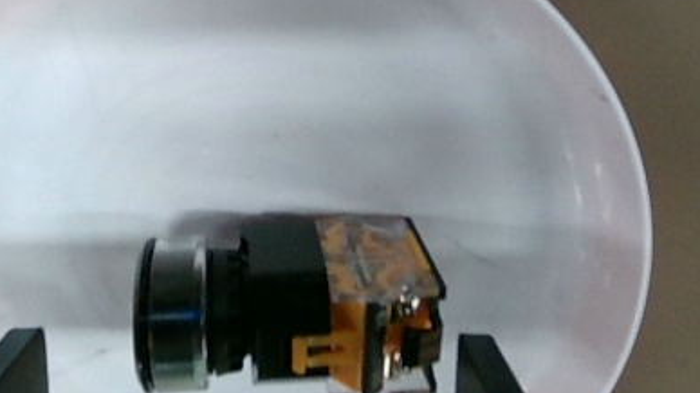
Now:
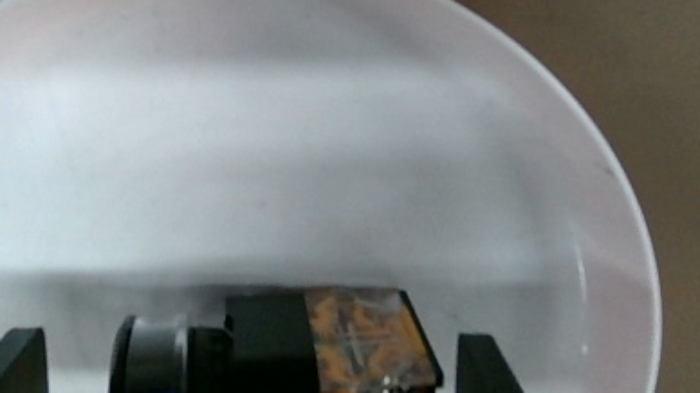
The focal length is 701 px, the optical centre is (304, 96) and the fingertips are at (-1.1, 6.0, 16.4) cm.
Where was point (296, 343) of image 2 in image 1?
[308, 261]
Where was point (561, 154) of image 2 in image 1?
[561, 85]
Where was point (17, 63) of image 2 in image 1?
[41, 0]
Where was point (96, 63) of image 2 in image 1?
[116, 1]
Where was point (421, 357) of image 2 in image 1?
[425, 273]
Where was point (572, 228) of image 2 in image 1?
[570, 159]
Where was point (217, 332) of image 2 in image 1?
[233, 253]
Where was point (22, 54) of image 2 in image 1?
out of view
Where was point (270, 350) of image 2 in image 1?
[284, 267]
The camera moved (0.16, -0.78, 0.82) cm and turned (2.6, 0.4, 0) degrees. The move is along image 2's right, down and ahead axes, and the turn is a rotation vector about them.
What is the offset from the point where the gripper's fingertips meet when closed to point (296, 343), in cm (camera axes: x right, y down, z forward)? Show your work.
Match in image 1: (308, 261)
Lens distortion: small
Corrected for the turn = (308, 261) rotated by (-2.6, -0.4, 0) degrees = (303, 295)
Parallax in y = 295 − 343 = -48 px
Pixels from centre = 295 − 96 = 199 px
Depth = (focal length × move down − pixels from centre × move ahead) ÷ parallax = (701 × (-0.78) − 199 × 0.82) ÷ (-48) = (-546.78 − 163.18) ÷ (-48) = -709.96 ÷ (-48) = 14.8 cm
Right of the camera = (x − centre x) × depth ÷ focal length = (296 − 304) × 14.8 ÷ 701 = -0.2 cm
Down from the camera = (y − centre y) × depth ÷ focal length = (343 − 96) × 14.8 ÷ 701 = 5.2 cm
Offset = (right, down, depth) − fingertips = (-0.2, 5.2, 14.8) − (-1.1, 6.0, 16.4) = (0.9, -0.8, -1.6) cm
If I closed now, would that point be between the fingertips? yes
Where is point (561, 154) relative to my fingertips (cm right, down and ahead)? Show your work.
Match in image 1: (561, 85)
Lens distortion: small
Corrected for the turn = (561, 85) rotated by (-2.6, -0.4, 0) degrees = (556, 117)
Parallax in y = 117 − 154 = -37 px
Pixels from centre = 117 − 96 = 21 px
Depth = (focal length × move down − pixels from centre × move ahead) ÷ parallax = (701 × (-0.78) − 21 × 0.82) ÷ (-37) = (-546.78 − 17.22) ÷ (-37) = -564 ÷ (-37) = 15.2 cm
Right of the camera = (x − centre x) × depth ÷ focal length = (561 − 304) × 15.2 ÷ 701 = 5.6 cm
Down from the camera = (y − centre y) × depth ÷ focal length = (154 − 96) × 15.2 ÷ 701 = 1.3 cm
Offset = (right, down, depth) − fingertips = (5.6, 1.3, 15.2) − (-1.1, 6.0, 16.4) = (6.7, -4.7, -1.2) cm
If I closed now, would that point be between the fingertips? no
